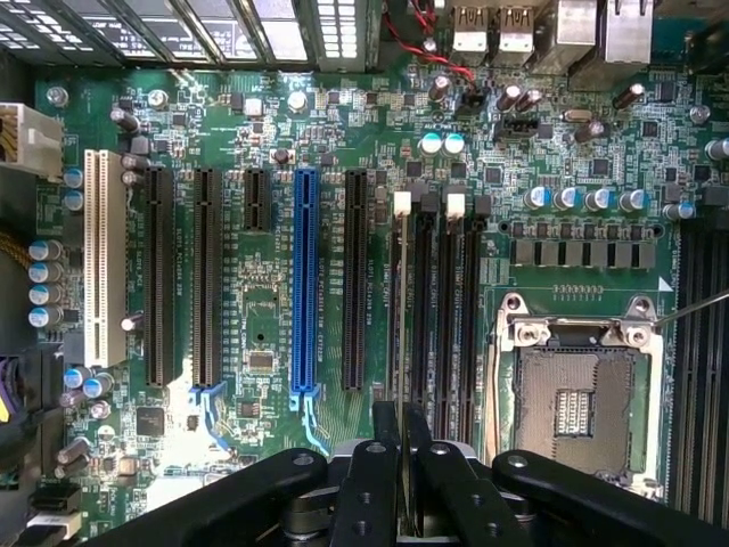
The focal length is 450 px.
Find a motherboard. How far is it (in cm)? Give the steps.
Position in the image: (300, 250)
Opposite edges: (57, 302), (677, 285)
Apparent span = √((677 - 57)² + (302 - 285)²) = 620 px
True span ≈ 26.6 cm
Distance from the camera = focal length × true span / apparent span = 450 × 26.6 / 620 = 19.3 cm
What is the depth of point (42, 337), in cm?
18.9
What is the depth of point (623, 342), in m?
0.19
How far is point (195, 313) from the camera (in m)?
0.18
